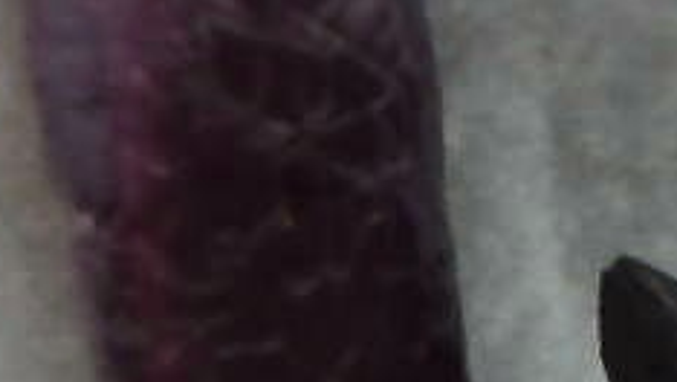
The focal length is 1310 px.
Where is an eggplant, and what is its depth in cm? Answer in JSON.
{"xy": [258, 218], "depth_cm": 12.6}
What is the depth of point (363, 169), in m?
0.13
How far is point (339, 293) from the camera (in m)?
0.12
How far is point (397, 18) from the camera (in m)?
0.13
